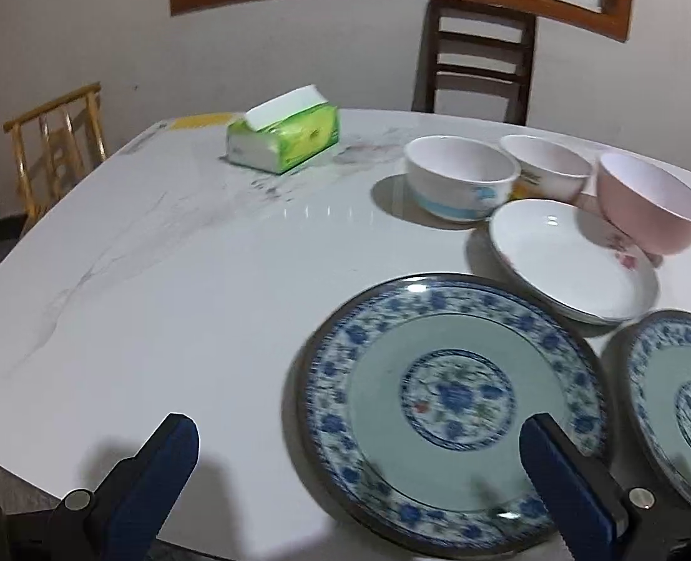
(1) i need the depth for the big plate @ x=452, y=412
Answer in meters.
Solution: 0.206 meters
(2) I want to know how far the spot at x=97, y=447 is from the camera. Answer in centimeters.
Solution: 18.7 centimeters
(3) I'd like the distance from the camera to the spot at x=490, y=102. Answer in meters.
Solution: 1.105 meters
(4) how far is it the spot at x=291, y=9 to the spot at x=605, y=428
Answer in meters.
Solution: 1.257 meters
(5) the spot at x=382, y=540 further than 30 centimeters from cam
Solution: no
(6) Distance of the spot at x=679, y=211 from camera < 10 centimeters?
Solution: no
